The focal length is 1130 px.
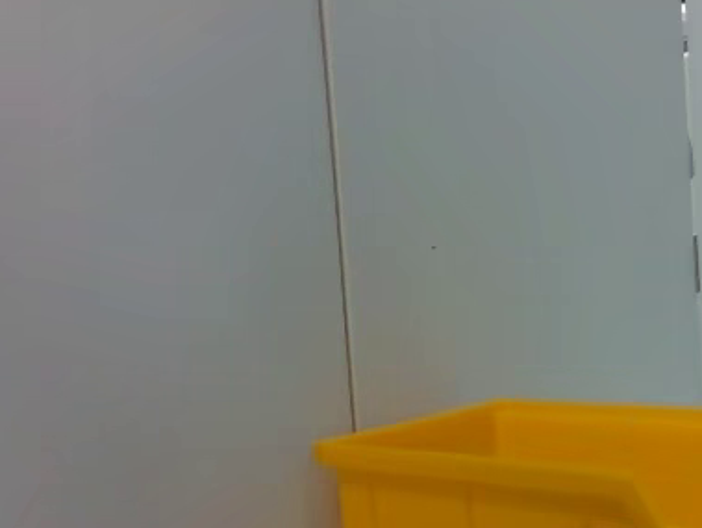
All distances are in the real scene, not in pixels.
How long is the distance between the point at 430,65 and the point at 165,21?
7.69 inches

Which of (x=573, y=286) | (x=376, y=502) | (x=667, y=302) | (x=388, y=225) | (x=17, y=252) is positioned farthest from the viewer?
(x=667, y=302)

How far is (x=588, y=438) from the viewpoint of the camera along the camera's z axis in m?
0.610

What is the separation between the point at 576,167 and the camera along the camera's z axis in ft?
2.559

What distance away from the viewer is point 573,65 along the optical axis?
78.0 cm

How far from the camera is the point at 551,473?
1.493 feet

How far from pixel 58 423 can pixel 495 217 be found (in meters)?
0.335

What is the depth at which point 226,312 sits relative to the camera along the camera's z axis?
0.530 meters

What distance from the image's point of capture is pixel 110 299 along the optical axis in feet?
1.577

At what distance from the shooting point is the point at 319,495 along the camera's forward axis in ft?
1.867

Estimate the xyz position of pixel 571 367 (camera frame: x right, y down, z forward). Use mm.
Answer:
(151, 71, 766)

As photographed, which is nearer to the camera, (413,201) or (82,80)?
(82,80)

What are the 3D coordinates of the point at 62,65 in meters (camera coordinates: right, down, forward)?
(-0.117, -0.080, 0.470)

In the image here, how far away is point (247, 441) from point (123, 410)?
7.4 centimetres

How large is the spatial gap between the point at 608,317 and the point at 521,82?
0.188m

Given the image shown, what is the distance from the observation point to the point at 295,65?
0.574m

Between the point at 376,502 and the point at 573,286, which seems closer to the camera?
the point at 376,502

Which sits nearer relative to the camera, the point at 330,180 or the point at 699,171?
the point at 330,180

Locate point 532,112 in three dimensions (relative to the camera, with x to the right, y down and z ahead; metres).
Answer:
(0.118, -0.099, 0.740)

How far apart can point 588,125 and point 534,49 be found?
79 mm

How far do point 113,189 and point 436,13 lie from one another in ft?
0.853

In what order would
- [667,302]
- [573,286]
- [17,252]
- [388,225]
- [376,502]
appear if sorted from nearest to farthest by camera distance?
[17,252] < [376,502] < [388,225] < [573,286] < [667,302]

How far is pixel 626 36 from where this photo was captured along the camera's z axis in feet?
2.751
